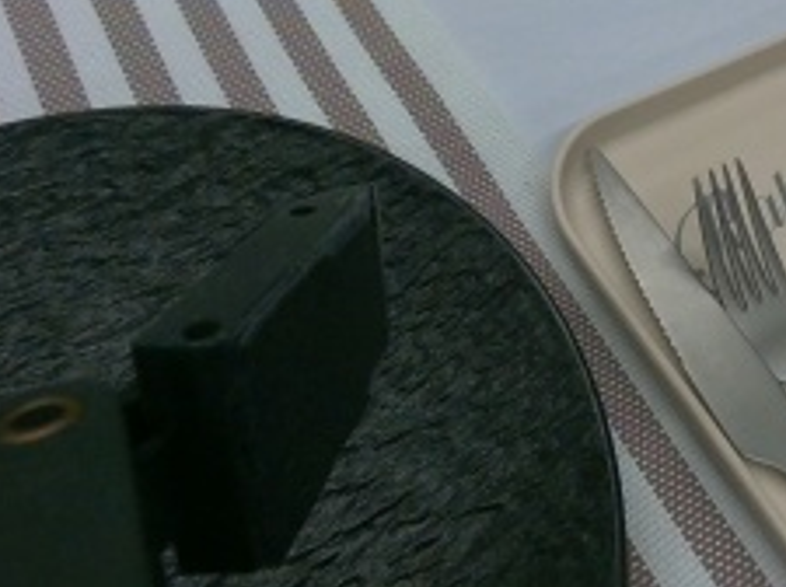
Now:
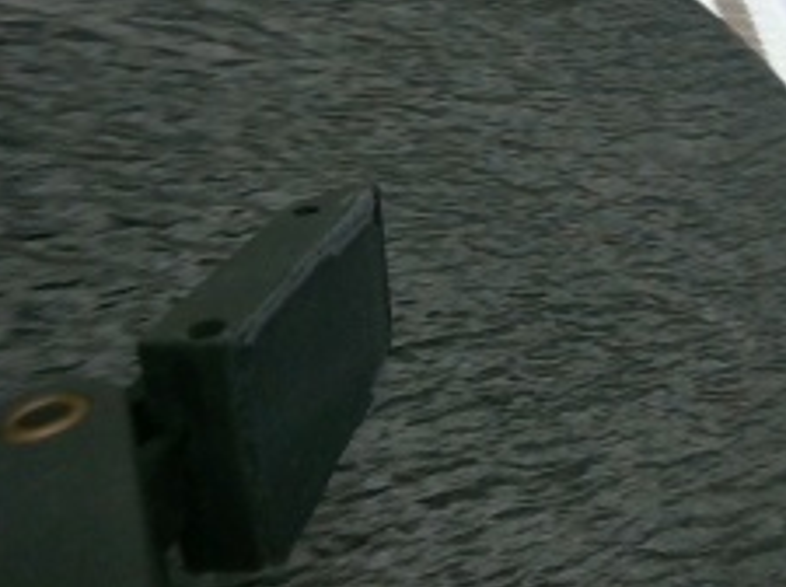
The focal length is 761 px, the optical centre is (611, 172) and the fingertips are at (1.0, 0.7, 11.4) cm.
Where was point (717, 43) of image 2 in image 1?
[362, 166]
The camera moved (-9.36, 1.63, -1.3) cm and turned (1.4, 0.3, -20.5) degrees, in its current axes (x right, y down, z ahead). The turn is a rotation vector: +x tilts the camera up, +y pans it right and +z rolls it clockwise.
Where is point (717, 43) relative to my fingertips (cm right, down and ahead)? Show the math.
Match in image 1: (362, 166)
Lens distortion: small
Corrected for the turn = (362, 166) rotated by (-1.4, -0.3, 20.5) degrees = (373, 97)
Parallax in x = 373 - 717 = -344 px
Pixels from centre = 373 - 611 = -238 px
Depth = (focal length * move right - pixels from centre * move ahead) / parallax = (761 * (-9.36) - (-238) * (-1.3)) / (-344) = (-7122.96 - 309.4) / (-344) = -7432.36 / (-344) = 21.6 cm
Right of the camera = (x - centre x) * depth / focal length = (717 - 611) * 21.6 / 761 = 3.0 cm
Down from the camera = (y - centre y) * depth / focal length = (43 - 172) * 21.6 / 761 = -3.7 cm
From the fingertips = (right, down, depth) - fingertips = (3.0, -3.7, 21.6) - (1.0, 0.7, 11.4) = (2.0, -4.4, 10.2) cm
Between the fingers? no
